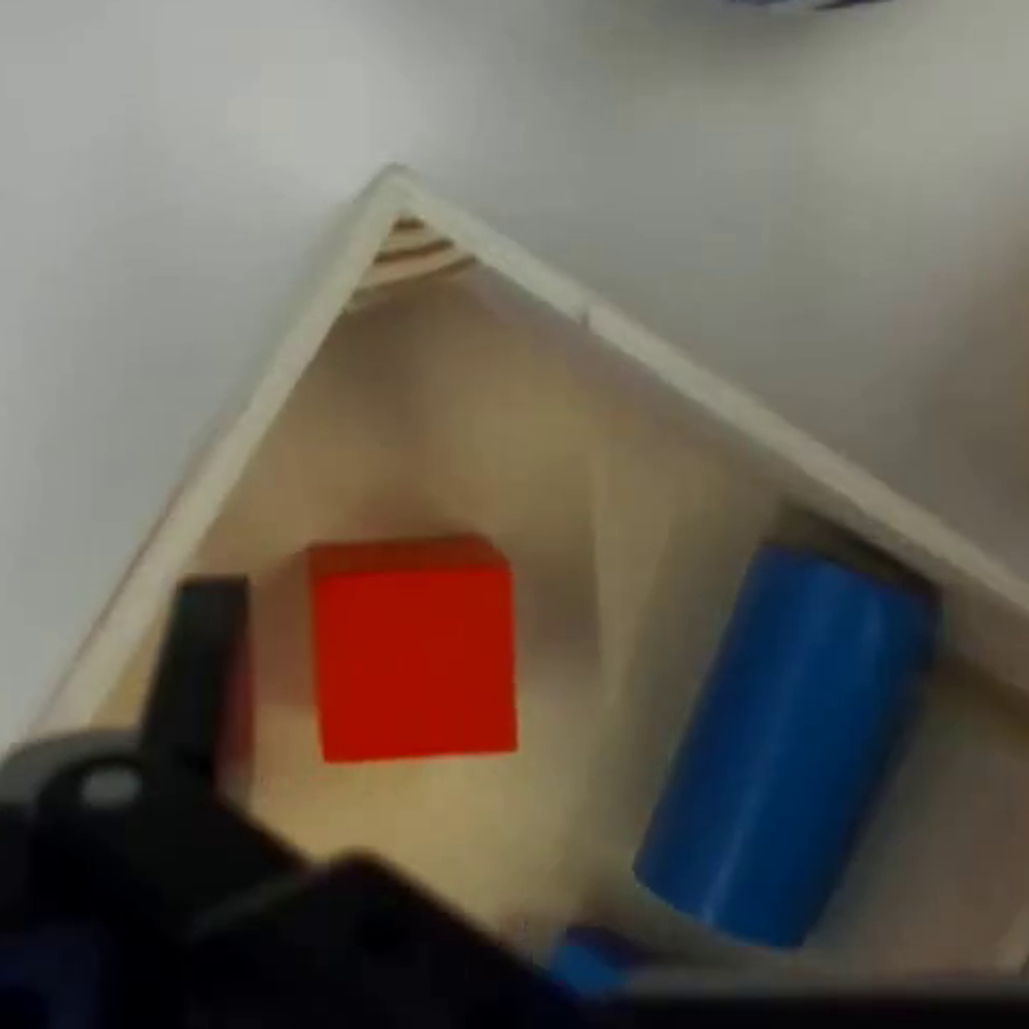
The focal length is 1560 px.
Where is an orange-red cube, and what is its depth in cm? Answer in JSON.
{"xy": [412, 654], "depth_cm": 23.7}
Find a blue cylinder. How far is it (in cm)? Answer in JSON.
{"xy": [786, 741], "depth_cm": 24.5}
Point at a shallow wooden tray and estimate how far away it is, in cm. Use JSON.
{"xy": [278, 380], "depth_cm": 19.8}
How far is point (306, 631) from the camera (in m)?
0.261
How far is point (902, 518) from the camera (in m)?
0.208
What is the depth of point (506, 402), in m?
0.260
